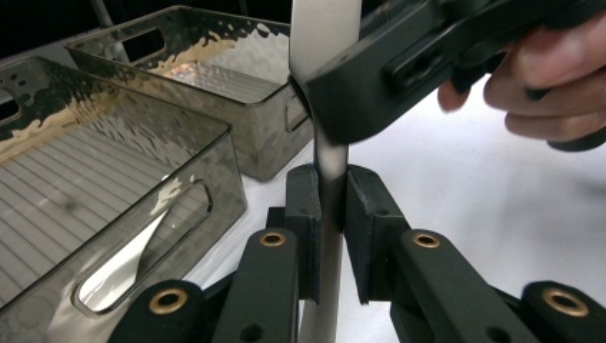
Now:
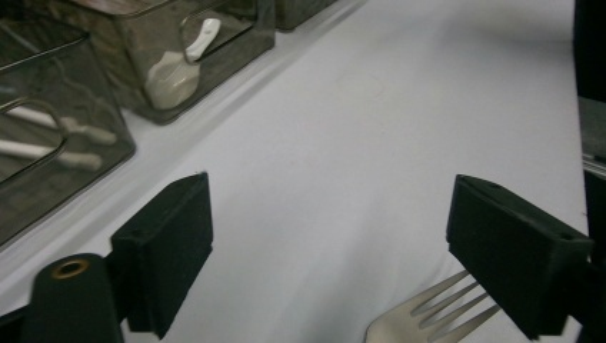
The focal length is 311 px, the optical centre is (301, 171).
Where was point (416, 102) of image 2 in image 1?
hidden
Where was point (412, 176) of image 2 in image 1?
out of view
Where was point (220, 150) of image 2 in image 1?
out of view
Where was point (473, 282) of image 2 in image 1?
out of view
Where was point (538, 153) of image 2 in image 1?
out of view
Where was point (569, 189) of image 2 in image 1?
out of view
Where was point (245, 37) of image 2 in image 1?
[198, 228]
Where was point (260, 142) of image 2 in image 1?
out of view
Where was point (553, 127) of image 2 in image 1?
out of view
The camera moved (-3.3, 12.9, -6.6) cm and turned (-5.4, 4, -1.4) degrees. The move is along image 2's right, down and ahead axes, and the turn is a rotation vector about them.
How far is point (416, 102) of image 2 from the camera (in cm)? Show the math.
Match in image 1: hidden, so can't triangulate
Estimated depth: about 25.4 cm
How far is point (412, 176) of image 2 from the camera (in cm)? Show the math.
Match in image 1: out of view, so can't triangulate
Estimated depth: about 19.9 cm
